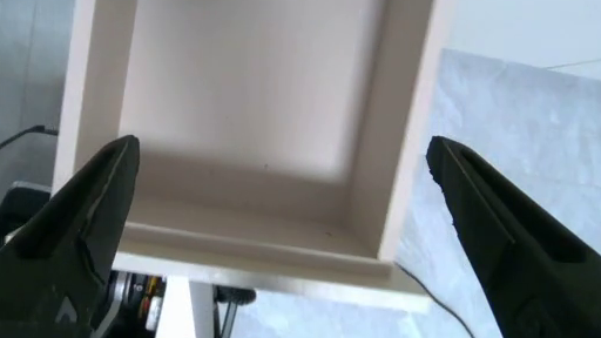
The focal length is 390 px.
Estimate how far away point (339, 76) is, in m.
0.529
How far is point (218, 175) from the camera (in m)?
0.527
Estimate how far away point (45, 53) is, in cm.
82.2
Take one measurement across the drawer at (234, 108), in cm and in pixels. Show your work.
True span ~ 34.9 cm
Opposite edges: (65, 92), (424, 126)
Span in the image = sqrt((424 - 65)**2 + (126 - 92)**2) = 361 px
